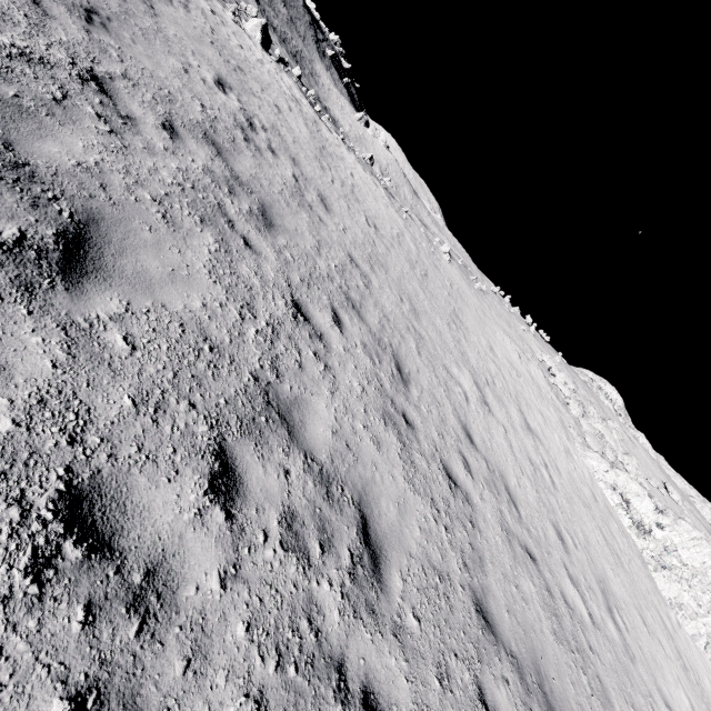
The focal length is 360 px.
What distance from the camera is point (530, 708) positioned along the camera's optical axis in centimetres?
467

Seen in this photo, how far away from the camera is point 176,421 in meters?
3.01

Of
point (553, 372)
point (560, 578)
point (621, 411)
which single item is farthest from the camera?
point (621, 411)

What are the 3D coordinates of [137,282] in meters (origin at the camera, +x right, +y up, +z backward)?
(-2.15, 0.72, -3.51)

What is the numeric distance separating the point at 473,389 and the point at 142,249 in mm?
9607

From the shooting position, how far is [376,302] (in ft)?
29.4

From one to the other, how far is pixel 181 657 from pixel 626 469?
21.9 meters

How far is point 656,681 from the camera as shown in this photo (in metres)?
8.73

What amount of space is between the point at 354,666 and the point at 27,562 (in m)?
2.65

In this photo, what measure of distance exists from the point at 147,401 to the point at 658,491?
2518cm

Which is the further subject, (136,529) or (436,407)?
(436,407)

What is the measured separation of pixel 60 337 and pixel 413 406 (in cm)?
582

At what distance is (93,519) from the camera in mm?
2201

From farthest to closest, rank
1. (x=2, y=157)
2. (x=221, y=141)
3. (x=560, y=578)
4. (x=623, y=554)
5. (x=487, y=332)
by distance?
(x=487, y=332) > (x=623, y=554) > (x=560, y=578) > (x=221, y=141) > (x=2, y=157)

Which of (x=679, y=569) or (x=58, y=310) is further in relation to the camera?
(x=679, y=569)

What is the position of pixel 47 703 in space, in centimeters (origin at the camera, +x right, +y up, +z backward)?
(-146, -164, -168)

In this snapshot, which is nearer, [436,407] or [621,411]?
[436,407]

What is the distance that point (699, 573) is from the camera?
12766 mm

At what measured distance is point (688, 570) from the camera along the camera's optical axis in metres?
12.9

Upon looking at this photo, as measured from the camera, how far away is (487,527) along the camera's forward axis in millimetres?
6703

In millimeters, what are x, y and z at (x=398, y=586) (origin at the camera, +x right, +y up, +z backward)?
(486, -2619, -4039)

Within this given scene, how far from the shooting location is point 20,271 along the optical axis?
2676 mm

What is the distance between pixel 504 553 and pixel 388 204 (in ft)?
54.3
